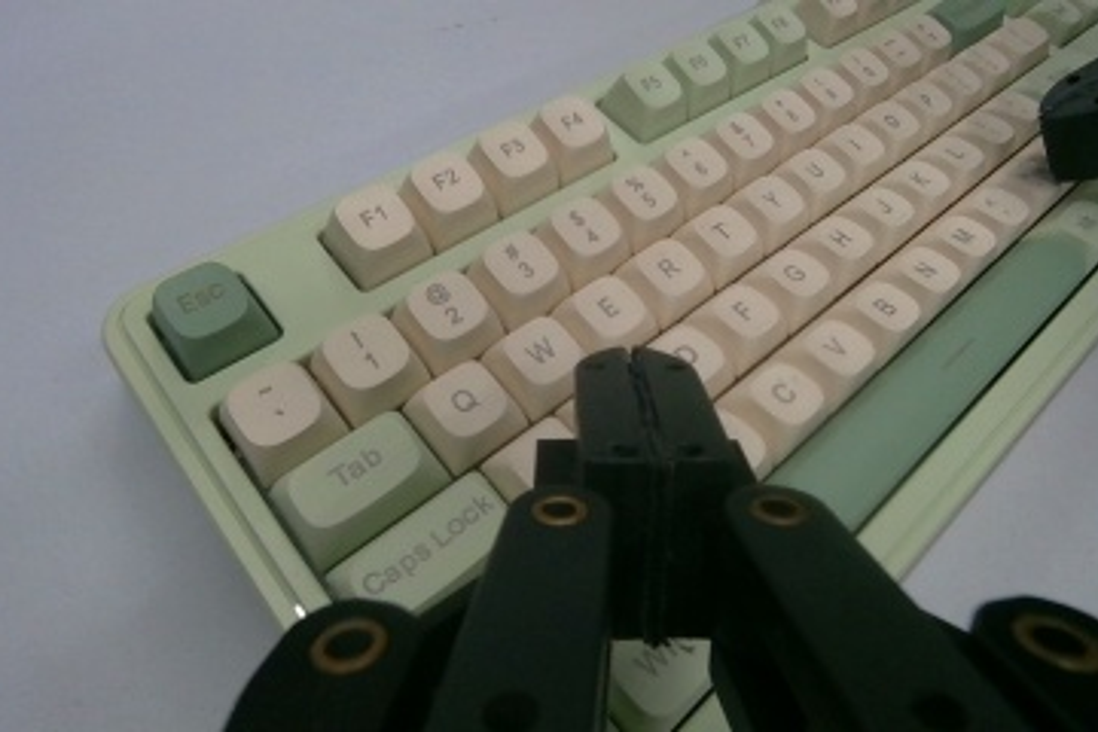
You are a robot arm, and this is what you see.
Prompt: The keyboard and the green Esc key: which of them is farther from the lens?
A: the keyboard
B: the green Esc key
Response: A

Prompt: Looking at the green Esc key, how wide is it? Report lengths in cm.
Response: 1.9 centimeters

